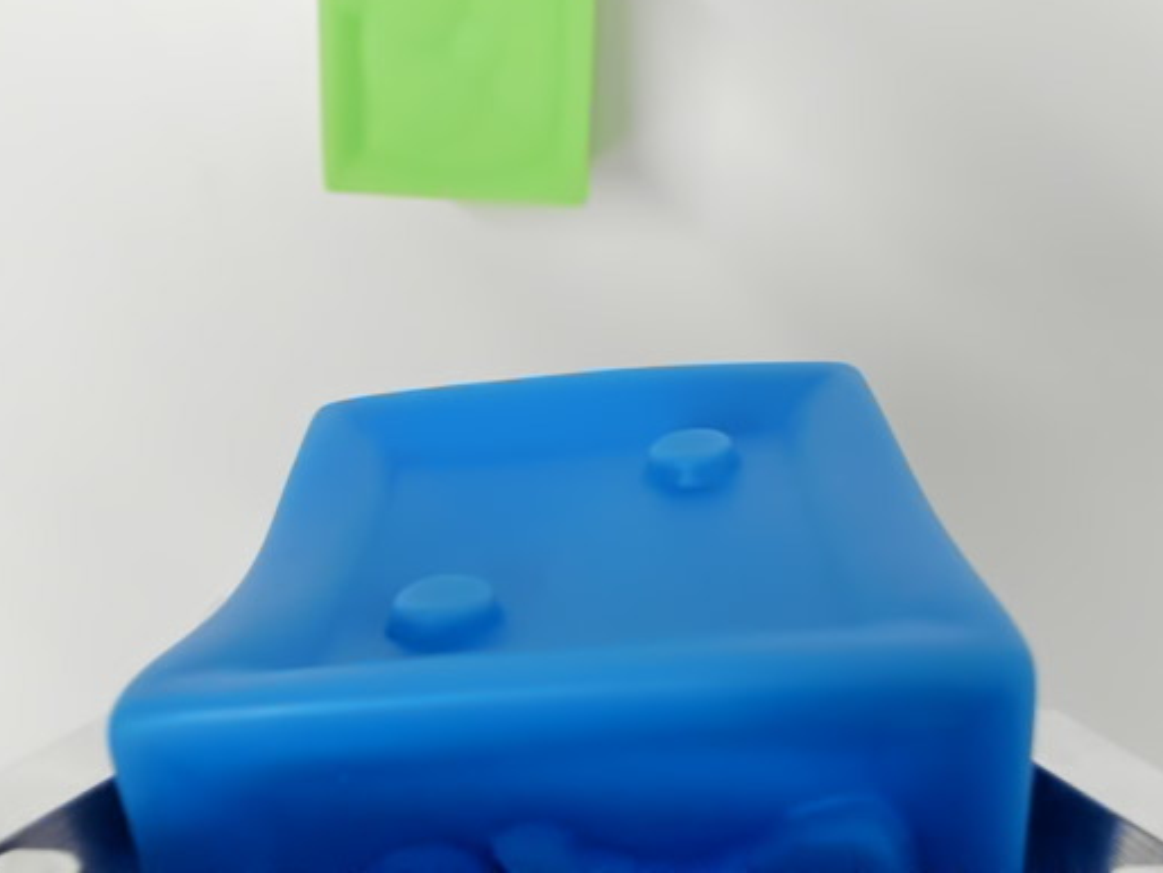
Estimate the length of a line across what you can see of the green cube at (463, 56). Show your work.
Physical size ≈ 5.4 cm
Endpoints: (320, 49), (593, 63)
Size in pixels = √((593 − 320)² + (63 − 49)²) = 273 px
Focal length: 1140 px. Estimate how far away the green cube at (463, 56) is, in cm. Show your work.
Distance from the camera = focal length × physical size / size in pixels = 1140 × 5.4 / 273 = 22.5 cm
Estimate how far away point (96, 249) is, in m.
0.29
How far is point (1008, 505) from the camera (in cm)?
30.8
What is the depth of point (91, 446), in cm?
30.3
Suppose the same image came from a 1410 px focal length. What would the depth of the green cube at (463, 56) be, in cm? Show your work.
Distance from the camera = focal length × physical size / size in pixels = 1410 × 5.4 / 273 = 27.9 cm
